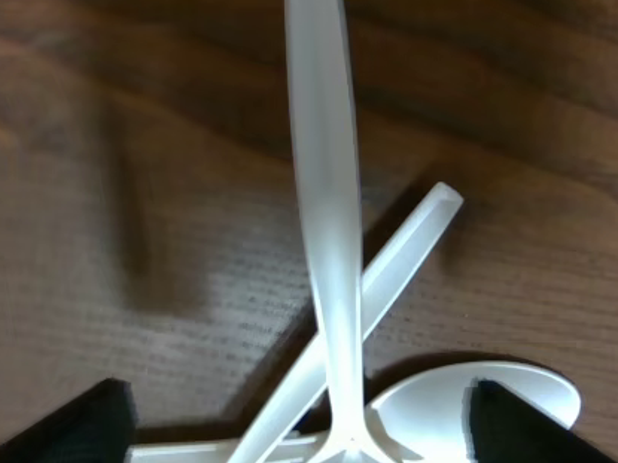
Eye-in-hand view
Starting from the current fingertip position, how should the arm move in the gripper frame to reach the white handle at 390,270?
(a) right by 2.3 centimeters, then up by 1.6 centimeters, then forward by 2.6 centimeters
(b) left by 2.3 centimeters, then up by 1.6 centimeters, then forward by 2.6 centimeters
(a)

where's the spoon at 414,414 from the tool tip, lateral vertical and depth
(a) right by 3.1 centimeters, then up by 2.1 centimeters, then forward by 1.8 centimeters
(b) right by 3.1 centimeters, then down by 2.1 centimeters, then forward by 1.8 centimeters
(c) left by 3.1 centimeters, then down by 2.1 centimeters, then forward by 1.8 centimeters
(d) left by 3.1 centimeters, then up by 2.1 centimeters, then forward by 1.8 centimeters
(b)

